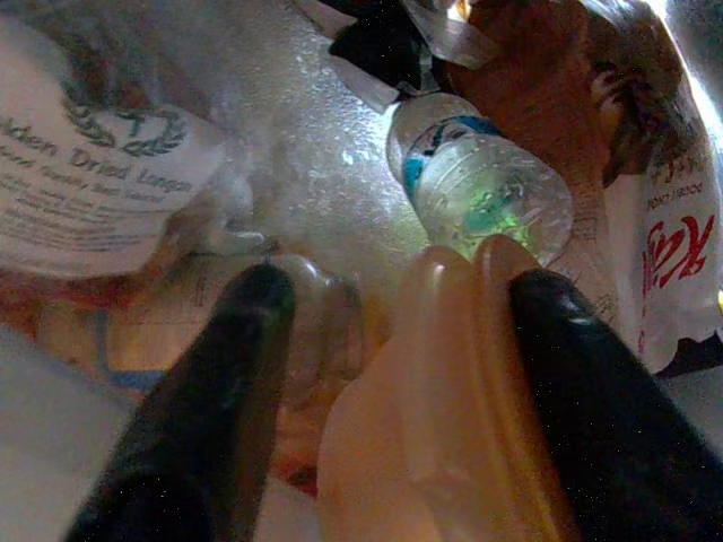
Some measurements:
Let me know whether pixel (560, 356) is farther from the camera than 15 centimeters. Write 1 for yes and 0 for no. 0
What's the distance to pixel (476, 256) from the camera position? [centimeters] 10.0 centimeters or so.
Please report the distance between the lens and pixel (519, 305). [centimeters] 8.7 centimeters from the camera.
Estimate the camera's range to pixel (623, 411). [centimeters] Close to 6.0 centimeters.
